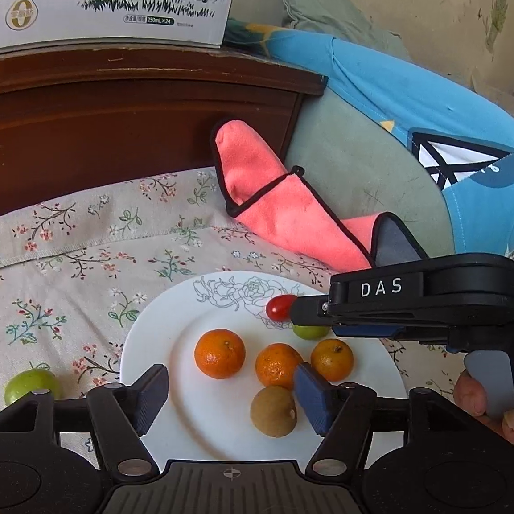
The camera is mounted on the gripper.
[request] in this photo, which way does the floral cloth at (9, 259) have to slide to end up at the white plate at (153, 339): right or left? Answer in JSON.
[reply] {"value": "right"}
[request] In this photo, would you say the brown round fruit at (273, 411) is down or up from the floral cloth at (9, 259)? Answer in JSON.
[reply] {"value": "down"}
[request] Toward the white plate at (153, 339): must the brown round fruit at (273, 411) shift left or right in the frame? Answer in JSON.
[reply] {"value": "left"}
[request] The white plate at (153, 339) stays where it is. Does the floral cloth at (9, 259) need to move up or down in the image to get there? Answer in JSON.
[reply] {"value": "down"}
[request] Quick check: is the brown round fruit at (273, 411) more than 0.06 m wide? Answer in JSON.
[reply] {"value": false}
